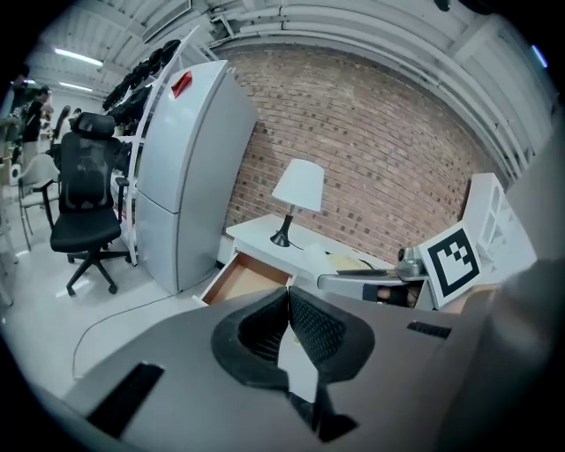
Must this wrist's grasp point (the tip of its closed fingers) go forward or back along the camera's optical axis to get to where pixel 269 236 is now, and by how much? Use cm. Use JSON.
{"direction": "forward", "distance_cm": 53.5}

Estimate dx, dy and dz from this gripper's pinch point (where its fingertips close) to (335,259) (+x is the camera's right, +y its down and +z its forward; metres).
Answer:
(0.210, 0.098, 0.423)

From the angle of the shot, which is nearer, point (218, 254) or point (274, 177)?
point (274, 177)

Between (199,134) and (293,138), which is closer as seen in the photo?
(199,134)

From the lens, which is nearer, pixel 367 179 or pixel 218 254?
pixel 367 179

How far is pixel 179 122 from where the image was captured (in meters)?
0.484

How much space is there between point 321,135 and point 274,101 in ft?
1.752

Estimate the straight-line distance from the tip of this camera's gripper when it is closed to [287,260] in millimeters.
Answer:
398

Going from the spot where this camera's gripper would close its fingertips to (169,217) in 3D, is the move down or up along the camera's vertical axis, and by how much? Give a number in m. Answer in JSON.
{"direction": "up", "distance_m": 0.090}

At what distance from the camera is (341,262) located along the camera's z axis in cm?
52.6

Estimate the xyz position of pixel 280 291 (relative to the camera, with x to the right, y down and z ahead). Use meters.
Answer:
(-0.003, 0.053, 0.097)

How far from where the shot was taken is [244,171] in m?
1.097

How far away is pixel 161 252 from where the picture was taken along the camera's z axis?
683 millimetres

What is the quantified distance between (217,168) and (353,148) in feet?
3.301

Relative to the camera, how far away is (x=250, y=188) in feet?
3.668

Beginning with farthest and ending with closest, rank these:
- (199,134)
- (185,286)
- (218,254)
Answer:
1. (218,254)
2. (185,286)
3. (199,134)

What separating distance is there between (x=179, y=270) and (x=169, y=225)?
1.194ft

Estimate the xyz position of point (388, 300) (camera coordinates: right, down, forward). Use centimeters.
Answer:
(10.6, 7.8, 10.4)

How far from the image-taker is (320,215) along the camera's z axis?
3.426 feet

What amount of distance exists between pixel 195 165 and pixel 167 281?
0.823 metres

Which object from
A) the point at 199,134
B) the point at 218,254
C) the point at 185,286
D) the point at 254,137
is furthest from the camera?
the point at 218,254

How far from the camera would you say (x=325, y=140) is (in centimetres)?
92.2

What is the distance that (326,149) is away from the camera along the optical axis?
93.6cm

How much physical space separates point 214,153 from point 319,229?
93.2 centimetres

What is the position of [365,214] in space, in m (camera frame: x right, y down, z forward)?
(0.650, -0.081, 0.968)

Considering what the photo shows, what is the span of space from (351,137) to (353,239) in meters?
0.825

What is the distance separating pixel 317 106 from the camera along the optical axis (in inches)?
34.19
